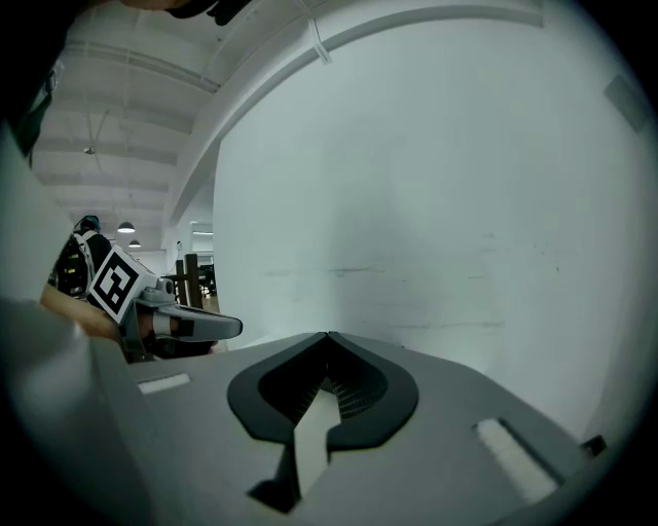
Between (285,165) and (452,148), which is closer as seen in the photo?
(452,148)

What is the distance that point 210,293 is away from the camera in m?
4.949

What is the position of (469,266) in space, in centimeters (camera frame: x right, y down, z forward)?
(30.0, 1.7, 26.8)

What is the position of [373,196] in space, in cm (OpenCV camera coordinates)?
(11.1, -15.8, 37.0)

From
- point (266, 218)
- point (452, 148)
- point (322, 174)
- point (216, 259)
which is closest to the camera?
point (452, 148)

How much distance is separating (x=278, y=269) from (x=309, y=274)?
145 millimetres

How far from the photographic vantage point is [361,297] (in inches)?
15.76

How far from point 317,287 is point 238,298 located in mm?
518

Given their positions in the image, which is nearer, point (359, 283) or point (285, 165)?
point (359, 283)

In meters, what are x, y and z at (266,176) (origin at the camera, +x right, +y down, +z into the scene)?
(-0.259, -0.340, 0.569)

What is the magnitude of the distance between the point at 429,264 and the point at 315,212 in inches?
13.46

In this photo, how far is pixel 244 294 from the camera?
26.99 inches

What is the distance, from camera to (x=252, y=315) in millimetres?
662

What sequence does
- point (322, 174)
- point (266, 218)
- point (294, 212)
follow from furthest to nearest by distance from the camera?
point (266, 218), point (294, 212), point (322, 174)

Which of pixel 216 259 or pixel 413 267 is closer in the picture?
pixel 413 267

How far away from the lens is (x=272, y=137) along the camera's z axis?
55.3 centimetres

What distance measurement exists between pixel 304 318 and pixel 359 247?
0.997 feet

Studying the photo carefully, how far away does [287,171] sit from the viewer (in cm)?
51.1

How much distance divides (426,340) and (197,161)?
198.2 centimetres

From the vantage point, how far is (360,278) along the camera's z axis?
400 millimetres

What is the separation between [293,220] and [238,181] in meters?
0.488

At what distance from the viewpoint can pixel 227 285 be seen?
30.60 inches

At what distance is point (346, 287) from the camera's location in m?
0.420
